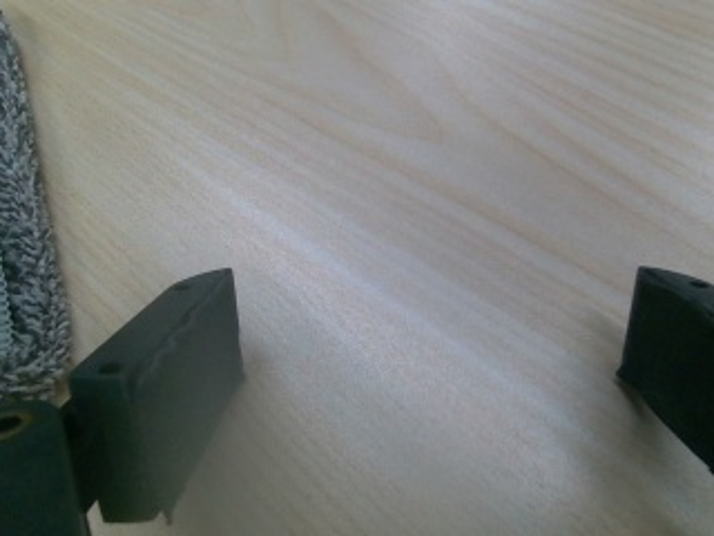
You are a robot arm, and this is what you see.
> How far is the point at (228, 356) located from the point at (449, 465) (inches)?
1.8
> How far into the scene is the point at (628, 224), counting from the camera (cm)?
11.3
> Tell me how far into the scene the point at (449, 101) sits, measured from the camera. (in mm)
136
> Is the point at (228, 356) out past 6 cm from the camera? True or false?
True
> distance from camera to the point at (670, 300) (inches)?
2.9
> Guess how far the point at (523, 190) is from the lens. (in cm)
12.0
